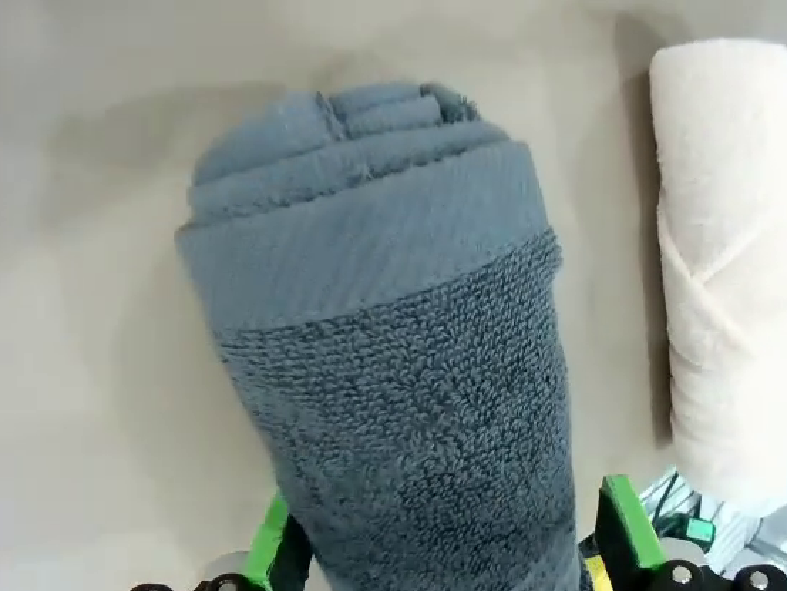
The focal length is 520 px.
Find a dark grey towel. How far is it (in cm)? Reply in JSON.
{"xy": [403, 399], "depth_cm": 9.5}
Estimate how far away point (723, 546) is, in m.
0.706
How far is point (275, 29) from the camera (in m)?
0.125
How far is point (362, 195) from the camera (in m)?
0.082
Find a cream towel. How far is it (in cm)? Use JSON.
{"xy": [737, 255], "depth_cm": 18.0}
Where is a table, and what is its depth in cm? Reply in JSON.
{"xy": [78, 284], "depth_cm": 11.5}
